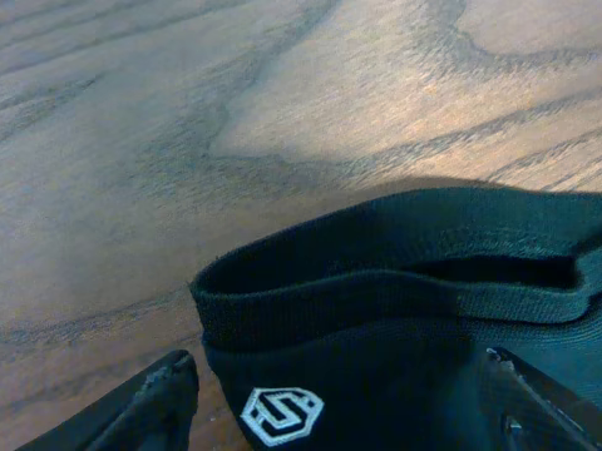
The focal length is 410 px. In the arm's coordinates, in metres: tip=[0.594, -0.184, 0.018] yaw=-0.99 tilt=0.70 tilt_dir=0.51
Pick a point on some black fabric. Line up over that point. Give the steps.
Black fabric: at (354, 307)
Spot straight below the gripper: (335, 370)
Error right in the picture ≈ 0.004 m
Error up in the picture ≈ 0.014 m
Picture right, in the arm's axes = (cos(yaw), sin(yaw)) = (cos(-0.99), sin(-0.99)) = (0.549, -0.836)
Picture up, in the arm's axes = (-sin(yaw), cos(yaw)) = (0.836, 0.549)
Move = error right · picture right + error up · picture up = 0.004 · (0.549, -0.836) + 0.014 · (0.836, 0.549) = (0.014, 0.004) m
Goal = tip + move = (0.594, -0.184) + (0.014, 0.004) = (0.608, -0.180) m
Distance to move = √(0.014² + 0.004²) = 0.015 m
Lined up before moving (within 0.02 m)? 0.015 < 0.02, so yes
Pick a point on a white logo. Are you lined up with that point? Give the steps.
White logo: at (281, 411)
Spot straight below the gripper: (335, 370)
Error right in the picture ≈ -0.012 m
Error up in the picture ≈ -0.009 m
Picture right, in the arm's axes = (cos(yaw), sin(yaw)) = (cos(-0.99), sin(-0.99)) = (0.549, -0.836)
Picture up, in the arm's axes = (-sin(yaw), cos(yaw)) = (0.836, 0.549)
Move = error right · picture right + error up · picture up = -0.012 · (0.549, -0.836) + (-0.009) · (0.836, 0.549) = (-0.014, 0.005) m
Goal = tip + move = (0.594, -0.184) + (-0.014, 0.005) = (0.580, -0.179) m
Distance to move = √((-0.014)² + 0.005²) = 0.015 m
Lined up (within 0.02 m)? 0.015 < 0.02, so yes
